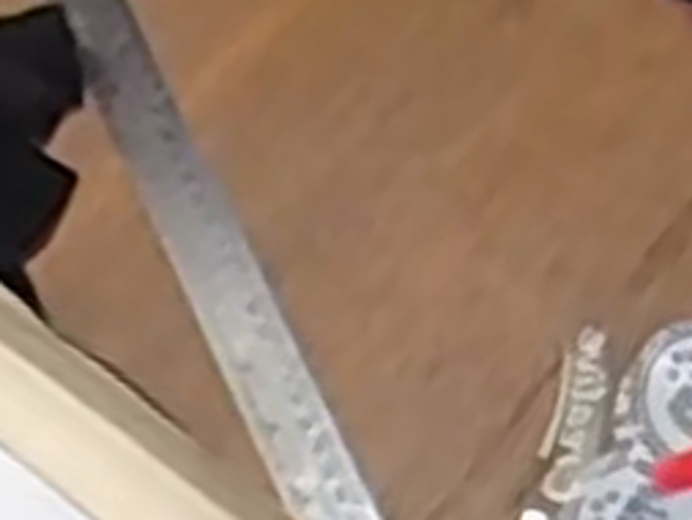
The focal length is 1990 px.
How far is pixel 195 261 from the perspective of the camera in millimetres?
769

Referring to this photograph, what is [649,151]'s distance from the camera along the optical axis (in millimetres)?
781

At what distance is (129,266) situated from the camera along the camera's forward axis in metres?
0.768

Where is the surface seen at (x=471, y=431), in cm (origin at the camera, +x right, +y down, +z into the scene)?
(4.7, 6.4, 74.7)

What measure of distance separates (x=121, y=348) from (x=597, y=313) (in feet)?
0.583

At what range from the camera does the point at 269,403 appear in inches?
29.42

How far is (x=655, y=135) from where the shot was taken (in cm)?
78.4

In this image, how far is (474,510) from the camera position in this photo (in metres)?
0.735

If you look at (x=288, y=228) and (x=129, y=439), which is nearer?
(x=129, y=439)

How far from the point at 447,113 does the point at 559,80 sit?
0.047 meters

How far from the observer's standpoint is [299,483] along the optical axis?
0.736 metres

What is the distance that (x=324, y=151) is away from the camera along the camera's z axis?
787 millimetres

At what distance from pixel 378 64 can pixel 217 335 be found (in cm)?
12.9

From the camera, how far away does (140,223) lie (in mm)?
776

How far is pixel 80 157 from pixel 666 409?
0.244 m

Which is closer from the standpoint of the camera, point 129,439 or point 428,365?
point 129,439

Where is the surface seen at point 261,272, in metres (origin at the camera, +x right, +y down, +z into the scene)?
(-0.031, 0.004, 0.765)

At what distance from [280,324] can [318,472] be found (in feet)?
0.192

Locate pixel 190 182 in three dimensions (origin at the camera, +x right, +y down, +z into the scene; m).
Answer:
(-0.059, -0.030, 0.779)

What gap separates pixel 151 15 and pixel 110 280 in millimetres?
113
